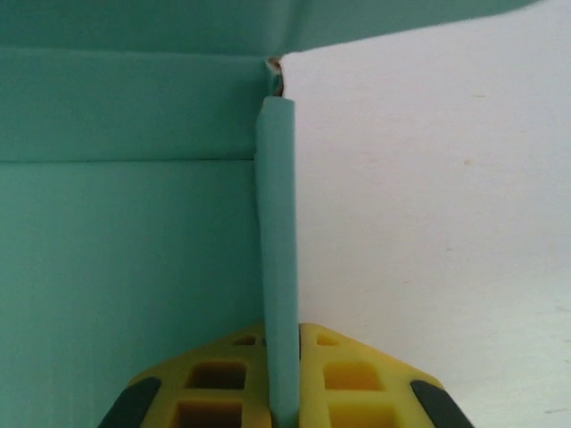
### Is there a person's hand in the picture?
No, none is visible.

### Let me check the distance from the point at (185, 235) to the box floor at (125, 267). Use a full sentence.
The distance of the point at (185, 235) from the box floor at (125, 267) is about 16 millimetres.

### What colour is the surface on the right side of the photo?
Whitish, with small marks

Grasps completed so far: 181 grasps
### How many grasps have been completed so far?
So far, 181 grasps have been completed.

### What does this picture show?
A close view of yellow gripper fingers on either side of the edge of a green cardboard box, with a pale surface to the right.

### If you stretched a string from the point at (119, 227) straight to the point at (252, 325), how long would it be? Use a full sentence.
Going straight from the point at (119, 227) to the point at (252, 325) covers 41 millimetres.

### Along the viewing direction, how far away is the point at (119, 227)? Use a full sentence.
The camera is separated from the point at (119, 227) by 84 millimetres.

